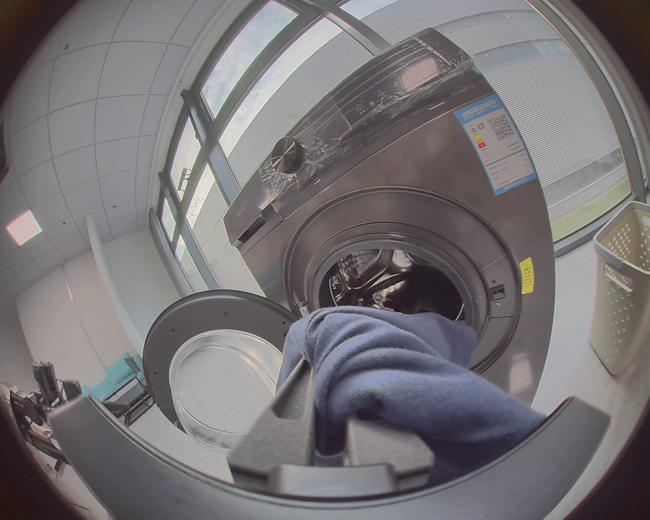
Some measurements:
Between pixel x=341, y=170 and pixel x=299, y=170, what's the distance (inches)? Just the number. 2.7
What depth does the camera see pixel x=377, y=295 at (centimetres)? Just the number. 65.7
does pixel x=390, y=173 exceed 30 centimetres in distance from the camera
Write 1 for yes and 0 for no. 0
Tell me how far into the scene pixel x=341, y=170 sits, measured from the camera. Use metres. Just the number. 0.230
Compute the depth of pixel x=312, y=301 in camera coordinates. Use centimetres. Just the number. 37.7
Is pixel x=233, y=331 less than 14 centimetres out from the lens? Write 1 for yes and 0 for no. 0
